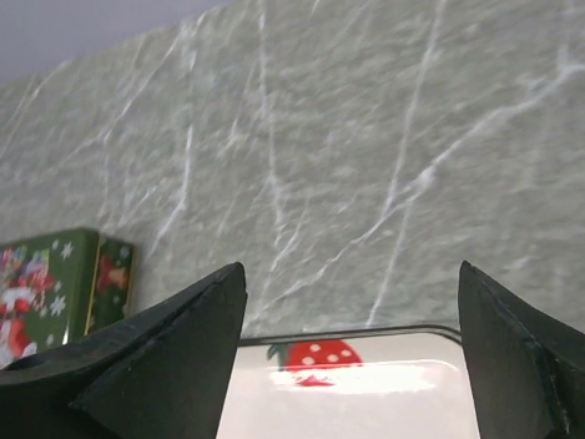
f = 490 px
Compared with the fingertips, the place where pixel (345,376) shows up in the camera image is lower.
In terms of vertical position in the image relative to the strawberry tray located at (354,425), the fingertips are further up.
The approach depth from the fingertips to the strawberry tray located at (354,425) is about 1.1 inches.
